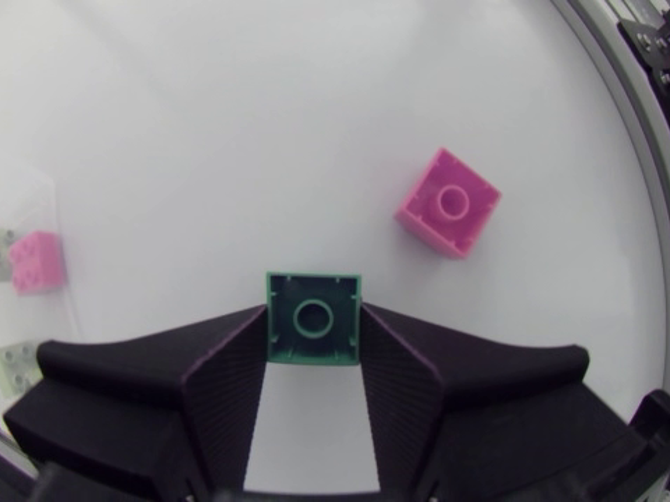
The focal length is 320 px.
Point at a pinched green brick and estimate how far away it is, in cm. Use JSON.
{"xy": [314, 301], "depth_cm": 10.0}
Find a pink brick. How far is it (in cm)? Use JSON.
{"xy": [444, 211], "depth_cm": 11.9}
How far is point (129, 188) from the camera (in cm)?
14.4
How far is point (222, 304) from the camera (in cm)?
13.4
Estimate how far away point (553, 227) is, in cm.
12.6
